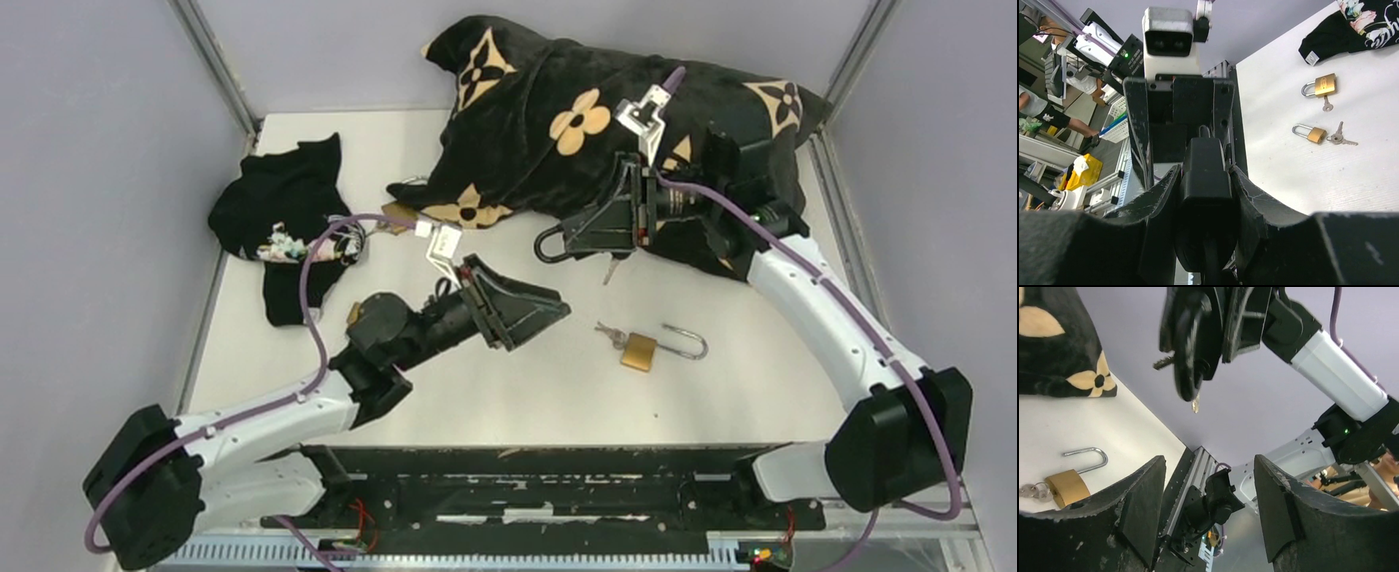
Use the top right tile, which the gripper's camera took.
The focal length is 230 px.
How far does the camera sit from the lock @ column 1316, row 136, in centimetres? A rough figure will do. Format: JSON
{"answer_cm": 46}
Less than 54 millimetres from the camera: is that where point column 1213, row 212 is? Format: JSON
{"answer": false}
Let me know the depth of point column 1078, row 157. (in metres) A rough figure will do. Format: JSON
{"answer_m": 3.26}
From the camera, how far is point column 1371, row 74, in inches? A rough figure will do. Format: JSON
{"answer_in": 18}
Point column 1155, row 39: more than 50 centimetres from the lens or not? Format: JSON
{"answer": false}
